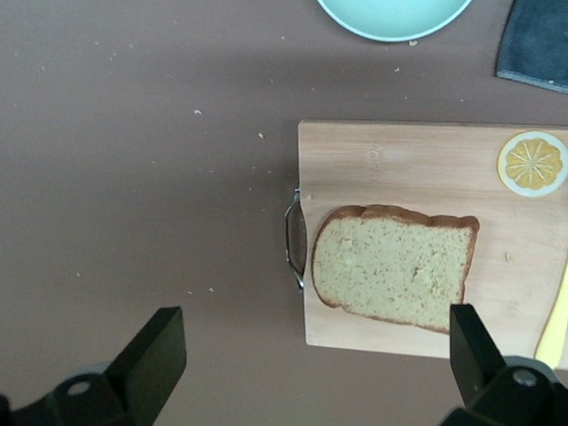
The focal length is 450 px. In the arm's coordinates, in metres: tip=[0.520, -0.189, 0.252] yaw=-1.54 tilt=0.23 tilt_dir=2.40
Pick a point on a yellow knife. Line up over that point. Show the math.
Yellow knife: at (567, 287)
Going straight down, the gripper lands at: (376, 139)
Offset right in the image ≈ 0.174 m
Offset up in the image ≈ -0.133 m
Image right, in the arm's axes = (cos(yaw), sin(yaw)) = (cos(-1.54), sin(-1.54)) = (0.031, -1.000)
Image up, in the arm's axes = (-sin(yaw), cos(yaw)) = (1.000, 0.031)
Move = offset right × image right + offset up × image up = 0.174 × (0.031, -1.000) + (-0.133) × (1.000, 0.031) = (-0.128, -0.178) m
Target = tip + move = (0.520, -0.189) + (-0.128, -0.178) = (0.392, -0.367) m
Length of the move = √((-0.128)² + (-0.178)²) = 0.219 m
Lined up before moving (within 0.02 m)? 0.219 ≥ 0.02, so no
